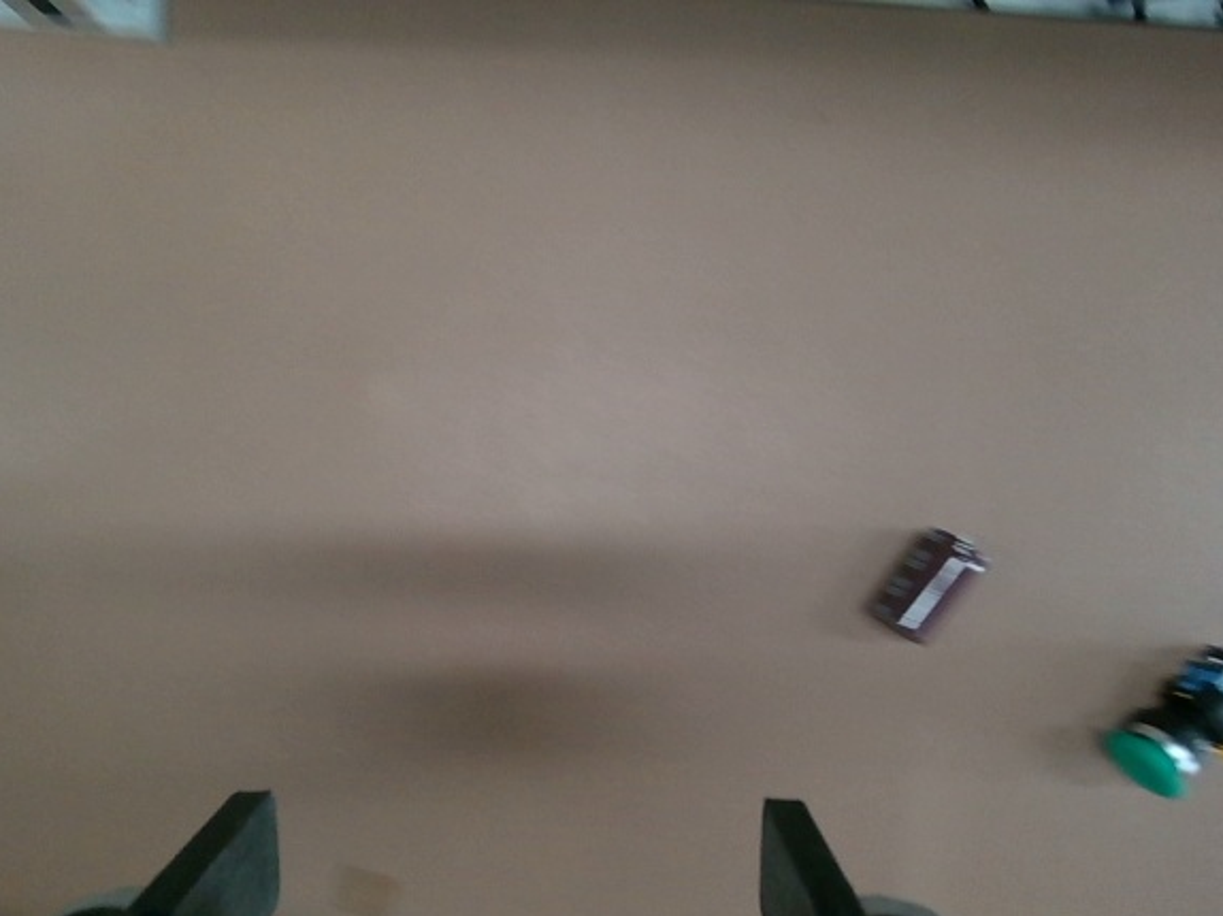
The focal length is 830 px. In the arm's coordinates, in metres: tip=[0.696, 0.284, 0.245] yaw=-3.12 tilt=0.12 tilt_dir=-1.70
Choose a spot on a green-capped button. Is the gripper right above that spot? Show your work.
Green-capped button: pixel (1172, 740)
Going straight down, the gripper lands at: (546, 636)
Gap right in the image ≈ 0.302 m
Gap up in the image ≈ -0.054 m
Image right, in the arm's axes = (cos(yaw), sin(yaw)) = (cos(-3.12), sin(-3.12)) = (-1.000, -0.022)
Image up, in the arm's axes = (-sin(yaw), cos(yaw)) = (0.022, -1.000)
Move = gap right × image right + gap up × image up = 0.302 × (-1.000, -0.022) + (-0.054) × (0.022, -1.000) = (-0.303, 0.047) m
New position = tip + move = (0.696, 0.284) + (-0.303, 0.047) = (0.393, 0.331) m
Distance to move = √((-0.303)² + 0.047²) = 0.307 m
Lined up (within 0.02 m)? 0.307 ≥ 0.02, so no
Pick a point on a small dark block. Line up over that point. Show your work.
Small dark block: pixel (932, 584)
Going straight down, the gripper lands at: (546, 636)
Gap right in the image ≈ 0.184 m
Gap up in the image ≈ 0.024 m
Image right, in the arm's axes = (cos(yaw), sin(yaw)) = (cos(-3.12), sin(-3.12)) = (-1.000, -0.022)
Image up, in the arm's axes = (-sin(yaw), cos(yaw)) = (0.022, -1.000)
Move = gap right × image right + gap up × image up = 0.184 × (-1.000, -0.022) + 0.024 × (0.022, -1.000) = (-0.183, -0.028) m
New position = tip + move = (0.696, 0.284) + (-0.183, -0.028) = (0.513, 0.256) m
Distance to move = √((-0.183)² + (-0.028)²) = 0.185 m
Already lined up (within 0.02 m)? 0.185 ≥ 0.02, so no
